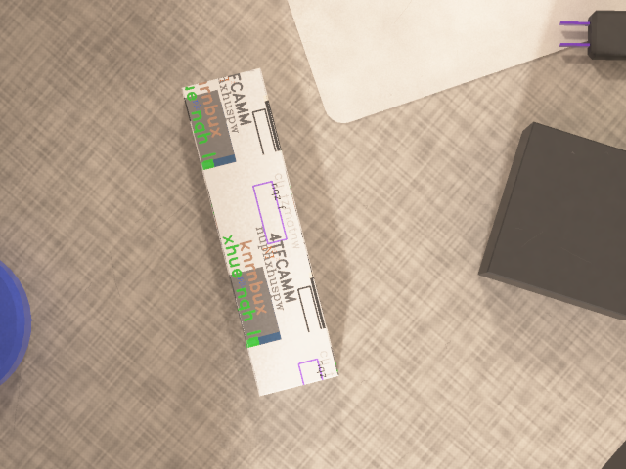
### How wide is the box @ <259, 232>, so I know how far to open the claw (meters)? Leave out the unit.
0.047

### How long is the box @ <259, 232> (meters)? Leave out the unit.
0.181

### In this picture, how far from the camera is the box @ <259, 232> (meters)? Leave out the unit.
1.079

